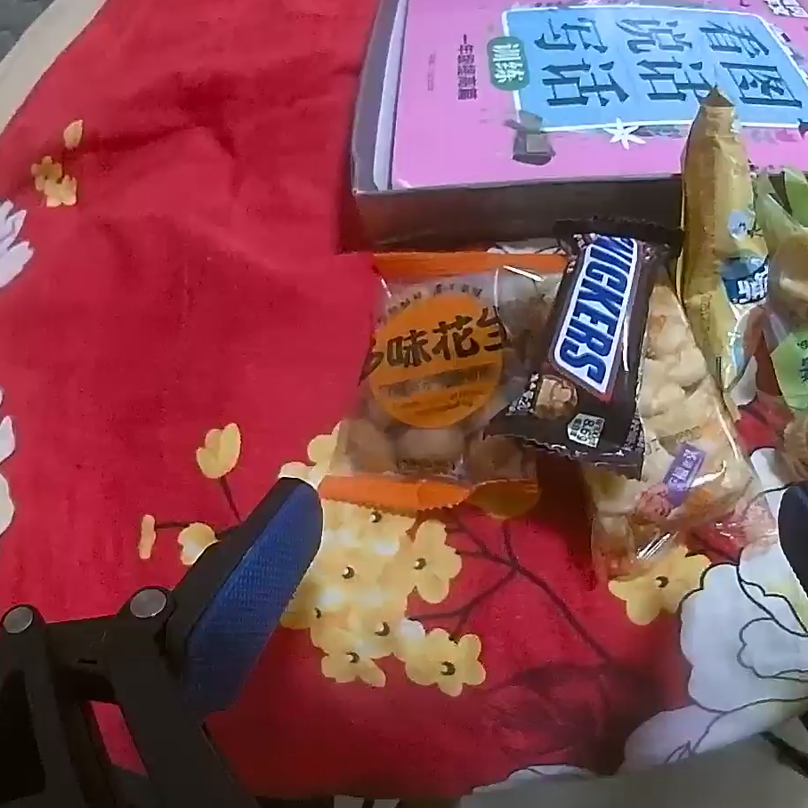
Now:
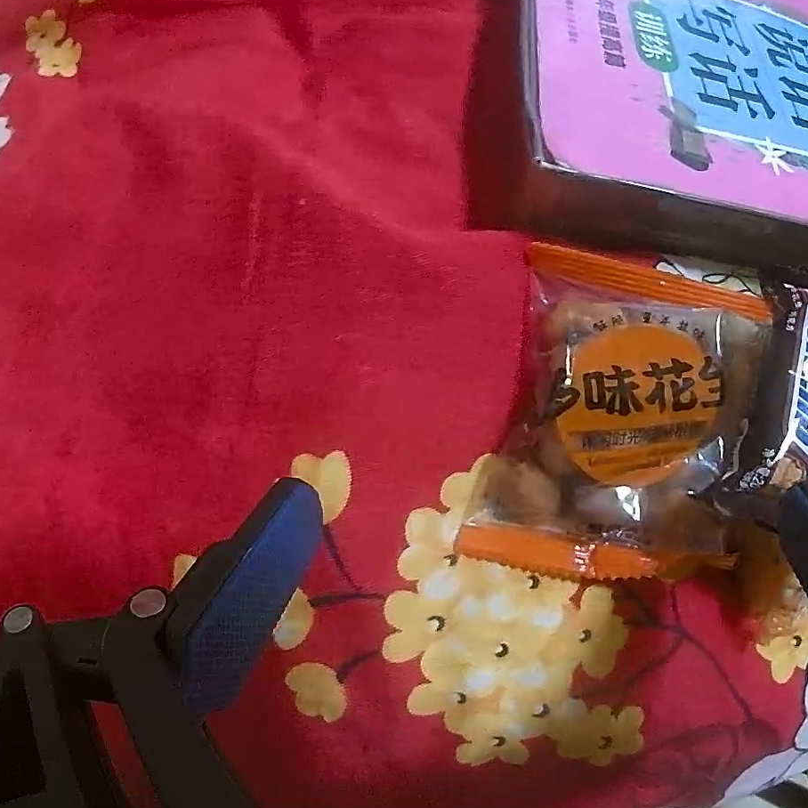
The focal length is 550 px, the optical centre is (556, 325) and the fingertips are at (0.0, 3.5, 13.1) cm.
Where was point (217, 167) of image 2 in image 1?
[165, 252]
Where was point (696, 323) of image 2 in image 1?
[475, 283]
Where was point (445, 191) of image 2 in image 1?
[320, 234]
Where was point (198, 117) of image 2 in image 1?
[151, 219]
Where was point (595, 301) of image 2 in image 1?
[409, 285]
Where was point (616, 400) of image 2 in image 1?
[410, 356]
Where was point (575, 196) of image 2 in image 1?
[407, 210]
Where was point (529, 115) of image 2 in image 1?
[354, 160]
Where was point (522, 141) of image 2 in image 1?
[351, 179]
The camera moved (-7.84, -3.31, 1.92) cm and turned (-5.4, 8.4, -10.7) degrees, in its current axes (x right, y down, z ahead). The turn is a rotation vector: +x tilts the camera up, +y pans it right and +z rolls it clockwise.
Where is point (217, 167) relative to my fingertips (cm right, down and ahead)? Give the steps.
Same point in image 1: (165, 252)
Lens distortion: too large to triangulate
Estimated depth ≈ 13.6 cm
Right of the camera ≈ -10.0 cm
Down from the camera ≈ -4.7 cm
Offset = (right, down, depth) - fingertips = (-10.0, -4.7, 13.6) - (0.0, 3.5, 13.1) = (-10.0, -8.2, 0.5) cm
Is that point where the fingertips would close? no
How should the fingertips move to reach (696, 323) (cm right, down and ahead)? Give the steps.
Same point in image 1: (475, 283)
Lens distortion: small
Without the rotation = (475, 283) rotated by (5.4, -8.4, 10.7) degrees = (404, 206)
Parallax in x = 404 - 696 = -292 px
Pixels from centre = 404 - 556 = -152 px
Depth = (focal length × move right - pixels from centre × move ahead) / parallax = (550 × (-7.84) - (-152) × 1.92) / (-292) = (-4312 - (-291.84)) / (-292) = -4020.16 / (-292) = 13.8 cm
Right of the camera = (x - centre x) × depth / focal length = (696 - 556) × 13.8 / 550 = 3.5 cm
Down from the camera = (y - centre y) × depth / focal length = (323 - 325) × 13.8 / 550 = -0.1 cm
Offset = (right, down, depth) - fingertips = (3.5, -0.1, 13.8) - (0.0, 3.5, 13.1) = (3.5, -3.6, 0.7) cm
Is that point where the fingertips would close? no
